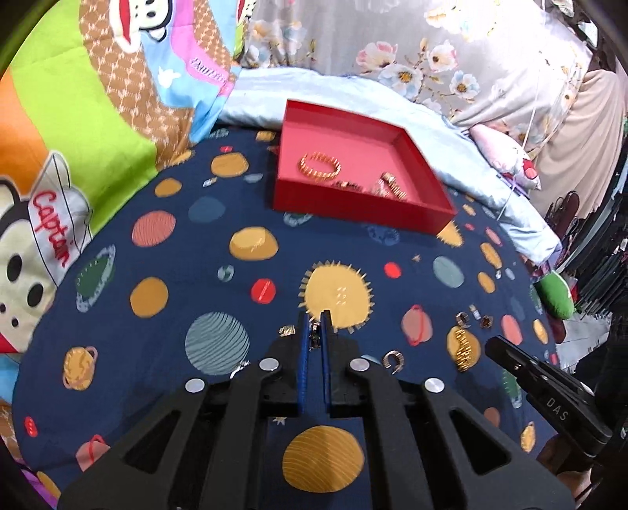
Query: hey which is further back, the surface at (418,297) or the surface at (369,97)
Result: surface at (369,97)
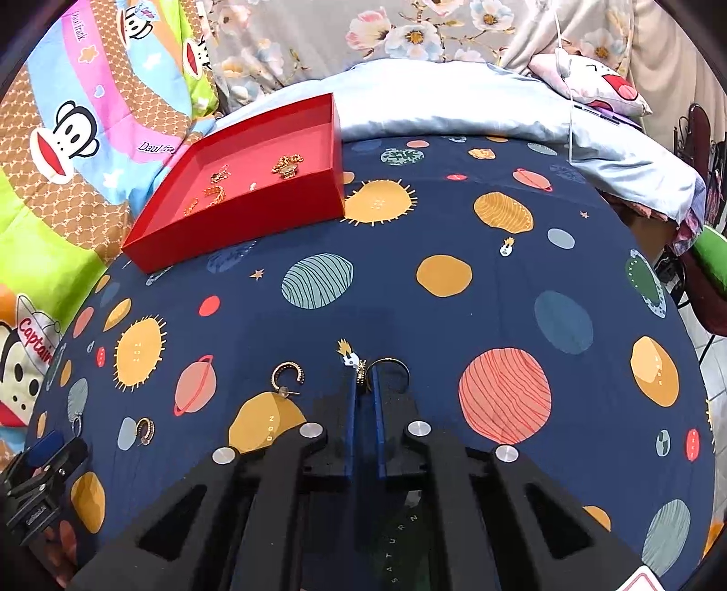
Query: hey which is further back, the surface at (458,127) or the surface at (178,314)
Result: surface at (458,127)
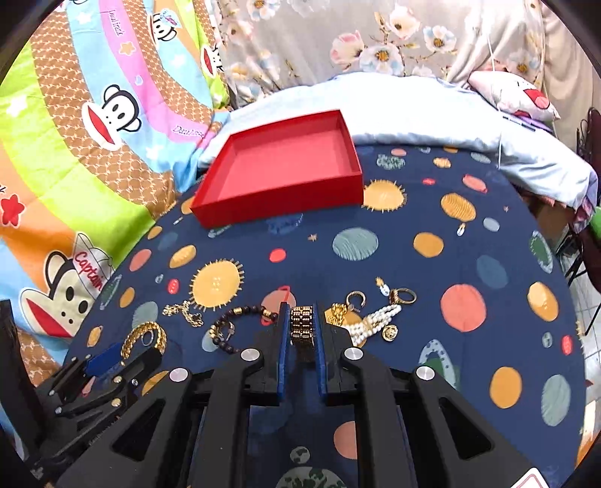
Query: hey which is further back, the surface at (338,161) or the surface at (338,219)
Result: surface at (338,161)
